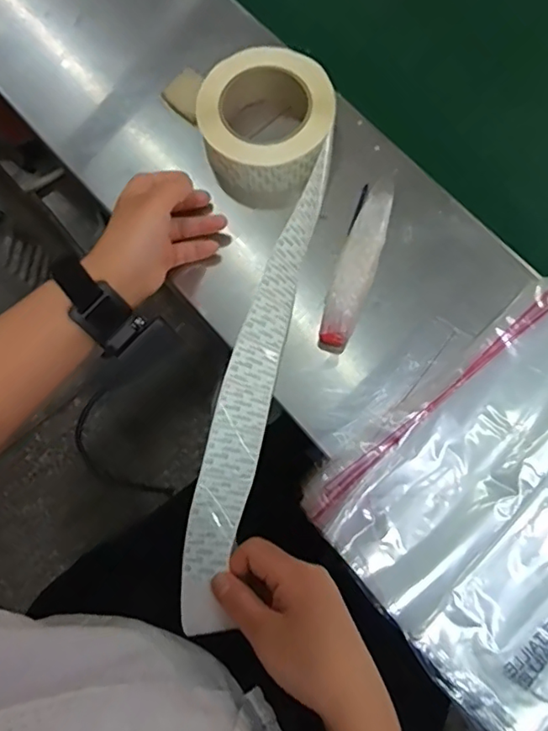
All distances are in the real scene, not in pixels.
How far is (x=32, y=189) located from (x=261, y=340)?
111.5cm

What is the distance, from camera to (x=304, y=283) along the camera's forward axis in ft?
1.59

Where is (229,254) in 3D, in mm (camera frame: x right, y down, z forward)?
(-41, -101, 503)

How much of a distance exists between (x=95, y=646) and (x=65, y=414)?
0.95 metres

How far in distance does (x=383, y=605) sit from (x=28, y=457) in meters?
0.95

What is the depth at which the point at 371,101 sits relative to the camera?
33.76 inches

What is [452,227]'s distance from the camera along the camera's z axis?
49.2 cm

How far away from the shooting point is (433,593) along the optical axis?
406 millimetres

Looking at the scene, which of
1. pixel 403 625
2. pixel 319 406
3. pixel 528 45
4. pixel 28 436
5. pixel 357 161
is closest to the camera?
pixel 403 625

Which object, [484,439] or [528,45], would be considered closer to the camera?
[484,439]

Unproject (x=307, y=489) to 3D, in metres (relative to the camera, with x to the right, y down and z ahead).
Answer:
(0.026, 0.098, 0.439)

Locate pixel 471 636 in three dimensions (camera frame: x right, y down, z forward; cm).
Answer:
(14.0, 19.2, 39.2)

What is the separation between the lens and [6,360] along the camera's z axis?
0.37m

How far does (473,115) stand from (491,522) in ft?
2.08

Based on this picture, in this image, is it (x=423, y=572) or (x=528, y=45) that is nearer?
(x=423, y=572)

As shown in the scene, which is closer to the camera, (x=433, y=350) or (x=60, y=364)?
(x=60, y=364)

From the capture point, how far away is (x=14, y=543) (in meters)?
1.10

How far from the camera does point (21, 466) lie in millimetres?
1148

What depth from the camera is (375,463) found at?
1.403ft

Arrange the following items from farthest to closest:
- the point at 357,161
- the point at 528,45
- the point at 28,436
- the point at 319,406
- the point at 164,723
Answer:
the point at 28,436 → the point at 528,45 → the point at 357,161 → the point at 319,406 → the point at 164,723

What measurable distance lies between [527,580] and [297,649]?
0.625 feet

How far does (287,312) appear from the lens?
46.4 cm

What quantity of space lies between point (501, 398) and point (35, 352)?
353 millimetres
